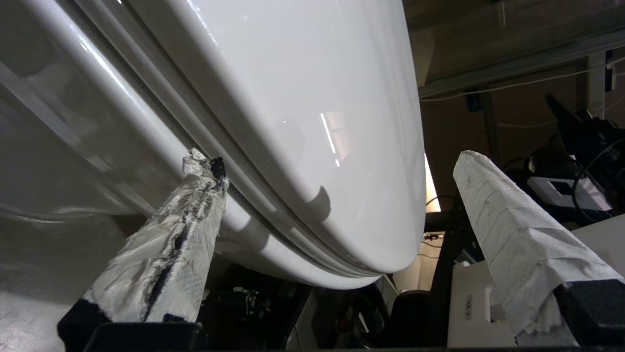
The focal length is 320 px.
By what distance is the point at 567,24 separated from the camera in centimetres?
101.6

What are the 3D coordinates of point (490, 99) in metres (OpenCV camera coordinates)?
(0.666, -0.285, 1.185)

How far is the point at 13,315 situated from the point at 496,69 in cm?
137.6

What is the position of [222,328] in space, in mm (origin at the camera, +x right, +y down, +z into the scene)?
(-144, 243, 505)

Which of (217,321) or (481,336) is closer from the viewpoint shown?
(481,336)

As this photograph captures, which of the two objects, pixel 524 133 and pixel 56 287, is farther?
pixel 524 133

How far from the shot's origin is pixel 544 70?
106.9 centimetres

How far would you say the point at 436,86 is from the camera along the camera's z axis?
124.3 centimetres

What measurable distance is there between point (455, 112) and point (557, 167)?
0.743 meters

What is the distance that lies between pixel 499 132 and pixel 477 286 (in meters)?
0.989

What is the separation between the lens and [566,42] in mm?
1025

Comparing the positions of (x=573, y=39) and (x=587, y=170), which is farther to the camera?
(x=573, y=39)

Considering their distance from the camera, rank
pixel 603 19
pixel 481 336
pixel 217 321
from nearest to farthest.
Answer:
pixel 481 336 < pixel 217 321 < pixel 603 19

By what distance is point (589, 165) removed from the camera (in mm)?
535

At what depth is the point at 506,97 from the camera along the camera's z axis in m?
1.160

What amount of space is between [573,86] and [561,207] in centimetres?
73.3

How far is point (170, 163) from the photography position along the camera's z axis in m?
0.132

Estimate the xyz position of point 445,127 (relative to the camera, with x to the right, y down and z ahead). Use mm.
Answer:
(549, -199, 1313)

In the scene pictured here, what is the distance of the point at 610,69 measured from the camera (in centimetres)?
100.6

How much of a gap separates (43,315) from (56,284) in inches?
1.52

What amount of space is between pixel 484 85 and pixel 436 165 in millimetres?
384

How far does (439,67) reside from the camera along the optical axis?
48.96 inches

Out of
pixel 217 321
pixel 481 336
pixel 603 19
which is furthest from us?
pixel 603 19
